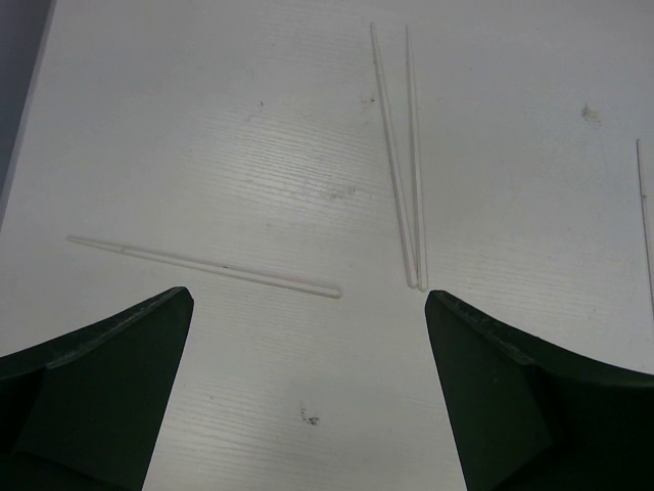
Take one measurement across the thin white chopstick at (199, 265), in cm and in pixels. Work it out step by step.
True size ~ 23.1 cm
Endpoints: (66, 239), (341, 293)
Apparent size = sqrt((341 - 66)**2 + (293 - 239)**2) = 280 px
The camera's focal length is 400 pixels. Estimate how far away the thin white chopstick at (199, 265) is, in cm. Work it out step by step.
Depth = focal length * true size / apparent size = 400 * 23.1 / 280 = 33.0 cm
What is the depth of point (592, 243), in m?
0.34
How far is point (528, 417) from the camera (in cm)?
7.6
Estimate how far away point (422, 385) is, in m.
0.33
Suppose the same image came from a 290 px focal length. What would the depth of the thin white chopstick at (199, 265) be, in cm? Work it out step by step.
Depth = focal length * true size / apparent size = 290 * 23.1 / 280 = 23.9 cm
